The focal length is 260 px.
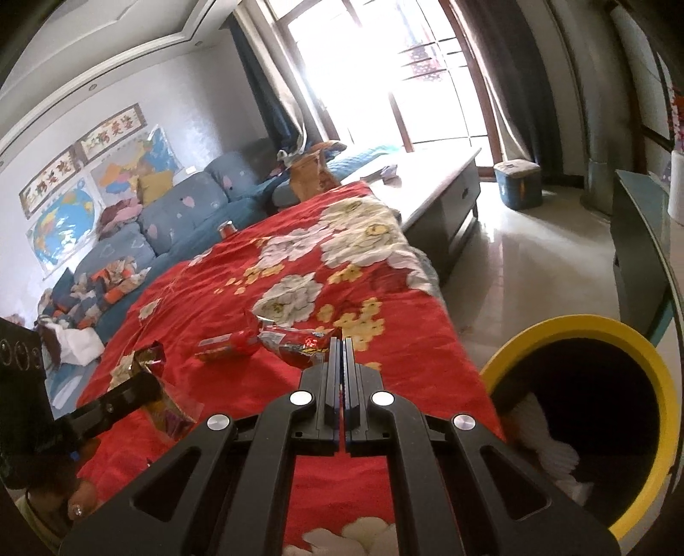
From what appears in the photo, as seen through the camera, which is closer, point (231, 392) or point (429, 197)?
point (231, 392)

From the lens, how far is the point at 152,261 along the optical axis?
1921 mm

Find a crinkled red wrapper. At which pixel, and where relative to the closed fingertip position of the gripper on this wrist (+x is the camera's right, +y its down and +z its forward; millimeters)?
(299,347), offset (-24, 0, 14)

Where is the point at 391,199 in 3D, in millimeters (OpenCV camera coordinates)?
(187, -298, 915)

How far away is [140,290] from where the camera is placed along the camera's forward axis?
1.437 m

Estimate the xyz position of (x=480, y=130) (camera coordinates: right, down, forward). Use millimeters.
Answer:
(1127, -1217, 1632)

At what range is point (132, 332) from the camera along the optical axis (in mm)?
505

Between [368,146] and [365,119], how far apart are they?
521 millimetres

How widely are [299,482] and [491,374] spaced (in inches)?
7.88

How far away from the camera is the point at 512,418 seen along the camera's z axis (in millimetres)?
261

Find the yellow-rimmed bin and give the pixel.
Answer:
(577,411)

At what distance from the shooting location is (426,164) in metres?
1.161

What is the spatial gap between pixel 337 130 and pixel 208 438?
287.7 cm

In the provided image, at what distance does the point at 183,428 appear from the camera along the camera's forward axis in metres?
0.126

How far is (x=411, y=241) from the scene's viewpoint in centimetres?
76.9

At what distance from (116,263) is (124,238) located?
0.324 metres

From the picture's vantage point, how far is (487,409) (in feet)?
0.487

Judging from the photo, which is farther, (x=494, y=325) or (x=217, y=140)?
(x=217, y=140)

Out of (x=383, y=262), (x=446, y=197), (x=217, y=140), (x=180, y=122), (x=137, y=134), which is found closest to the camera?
(x=383, y=262)
